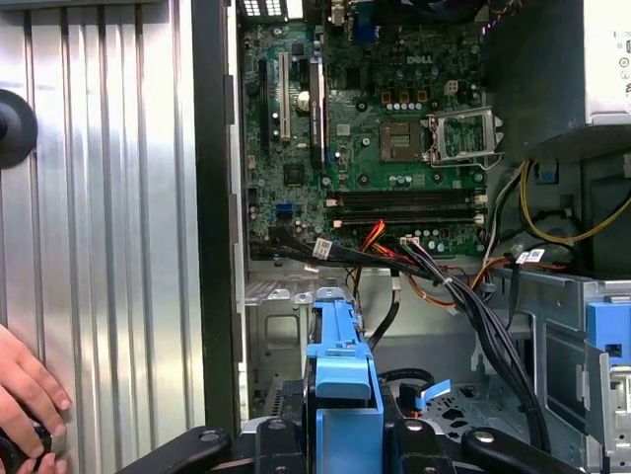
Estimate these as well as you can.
Q1. Compute the depth of the spot at (x=207, y=138) in camera coordinates. Report lengths in cm. A rough figure will do. Answer in JSON.
A1. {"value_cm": 24}

Q2. Under 20 cm from the camera, the carrier at (x=342, y=390)? Answer in JSON.
A2. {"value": true}

Q3. How far is the grey cage at (x=281, y=331) from the carrier at (x=342, y=390)? Report lengths in cm. A rough figure will do. Answer in JSON.
A3. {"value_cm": 30}

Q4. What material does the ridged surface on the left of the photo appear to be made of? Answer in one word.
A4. Metal

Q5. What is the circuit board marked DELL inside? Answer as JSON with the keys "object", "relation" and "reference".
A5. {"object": "circuit board", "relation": "inside", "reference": "computer case"}

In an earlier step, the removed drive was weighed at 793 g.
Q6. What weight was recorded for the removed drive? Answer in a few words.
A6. 793 g

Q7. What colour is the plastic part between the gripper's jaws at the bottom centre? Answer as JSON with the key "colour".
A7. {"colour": "blue"}

Q8. Less than 90 cm between the lens and the grey cage at (x=281, y=331)? Answer in JSON.
A8. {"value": true}

